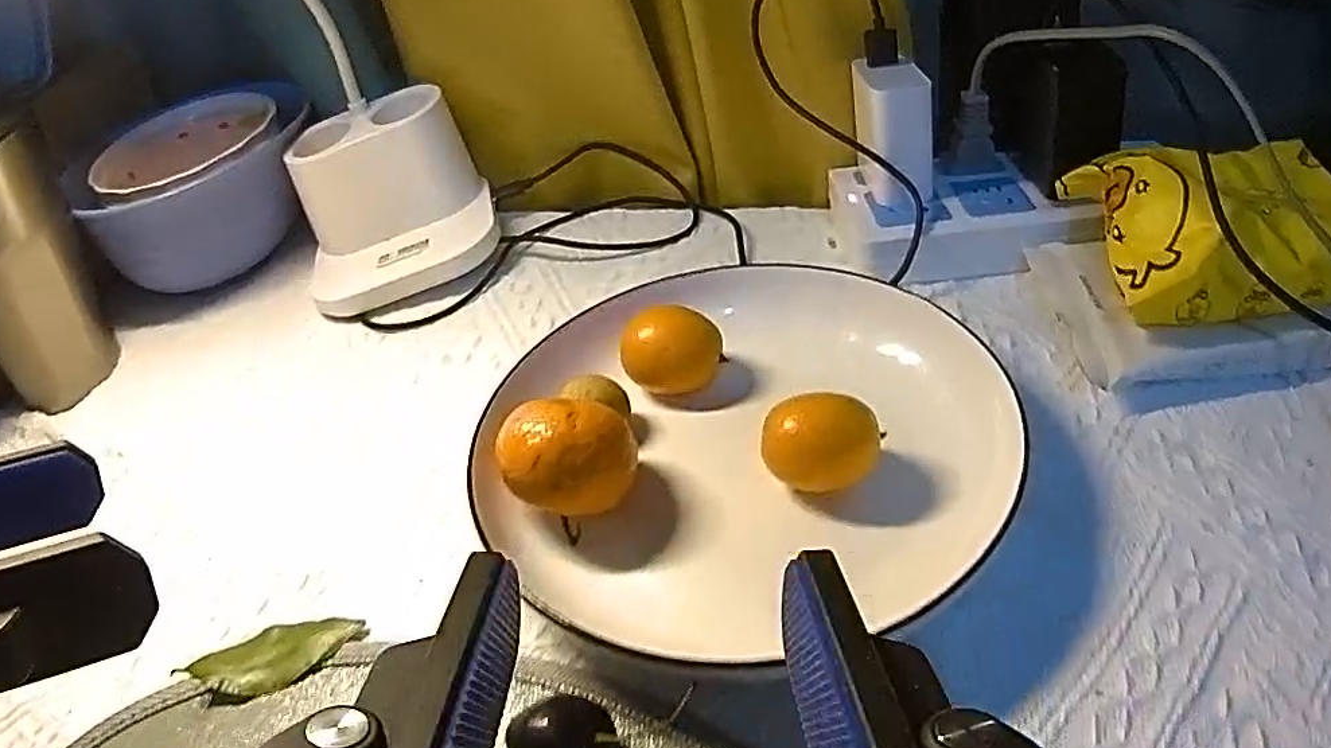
width of the smaller orange seen at column 672, row 346? -> 0.036 m
Please give distance of the smaller orange seen at column 672, row 346 from the power strip seen at column 993, row 213. -> 0.164 m
which of the smaller orange seen at column 672, row 346 and the plate seen at column 672, row 577 does the camera see from farther away -> the smaller orange
the depth at the power strip? -> 0.345 m
